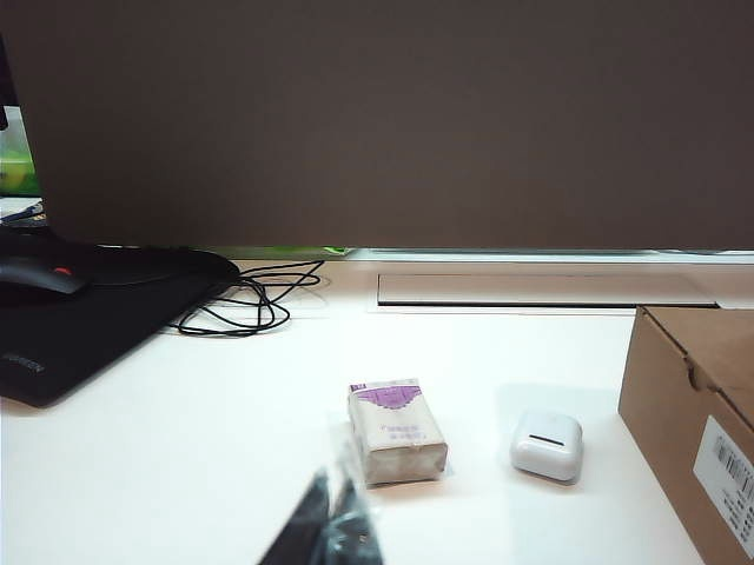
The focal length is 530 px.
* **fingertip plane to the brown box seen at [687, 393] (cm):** 17.9
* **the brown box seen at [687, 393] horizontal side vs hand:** right
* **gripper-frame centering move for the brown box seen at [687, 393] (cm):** right by 18.2; down by 12.8
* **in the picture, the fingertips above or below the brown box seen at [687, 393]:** below
